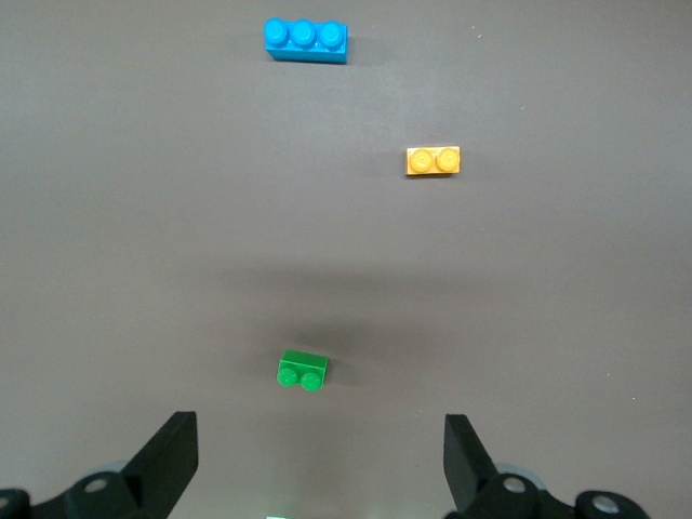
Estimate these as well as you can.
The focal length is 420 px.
Q1. Point to the blue three-stud brick. Answer null if you can't see it.
A1. <307, 39>

Q2. Estimate the true distance between the point at <362, 48> and the yellow block located at <433, 161>. Round it. Don't use digits. Answer null if you can't see it.
A2. Seven inches.

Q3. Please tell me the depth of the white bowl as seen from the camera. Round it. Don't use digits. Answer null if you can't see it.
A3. null

Q4. Estimate the distance between the camera and the green two-stud brick. Round it. Don't use digits. Answer null if you can't see it.
A4. Twenty-two inches.

